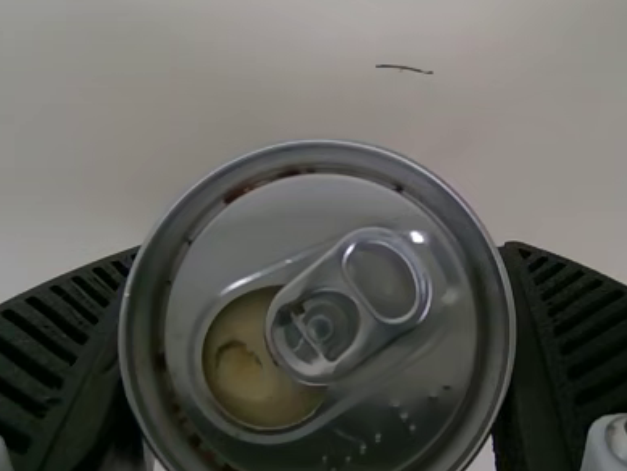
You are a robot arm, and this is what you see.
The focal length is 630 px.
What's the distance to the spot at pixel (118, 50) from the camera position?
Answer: It's about 258 mm away.
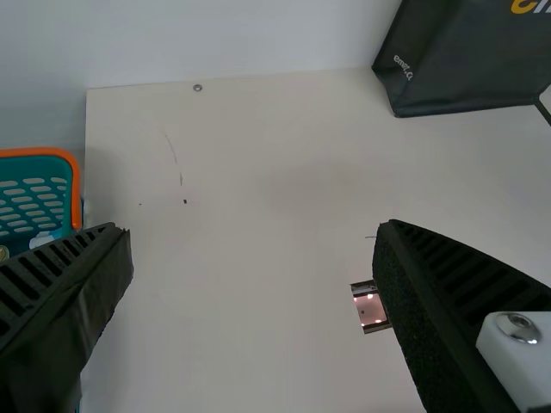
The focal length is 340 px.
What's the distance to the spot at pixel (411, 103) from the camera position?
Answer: It's about 547 mm away.
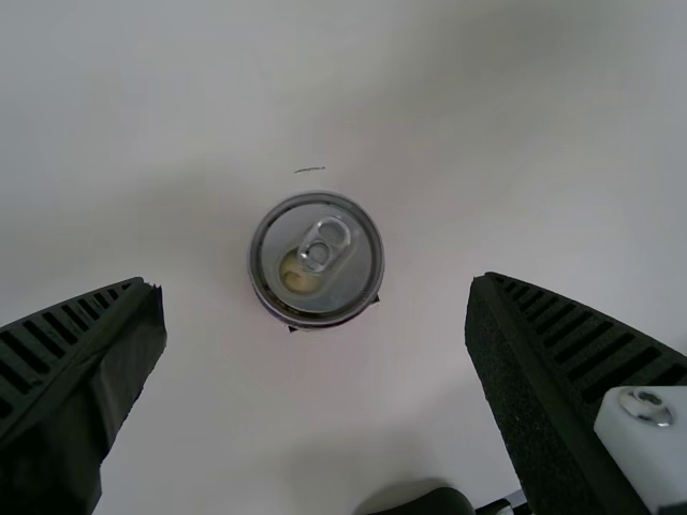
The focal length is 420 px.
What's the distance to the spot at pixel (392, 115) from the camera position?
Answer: It's about 348 mm away.
